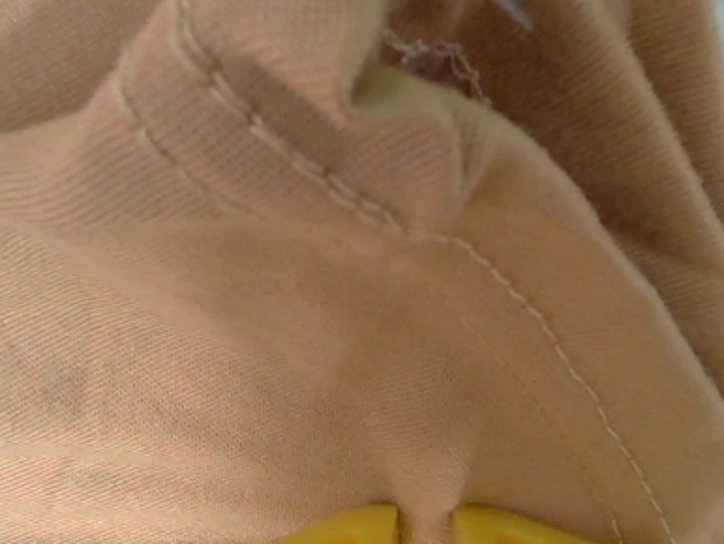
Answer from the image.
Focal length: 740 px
Q1. Find the distance between the point at (269,436) and the camera. Report lengths in cm.
A1. 8.0

Q2. Is the tan cloth at pixel (293,282) less than 10 cm from the camera? (Y/N)
A2. Y.

Q3. Based on this photo, what's the distance between the tan cloth at pixel (293,282) and the point at (507,166)? Report lengths in cm.
A3. 2.2

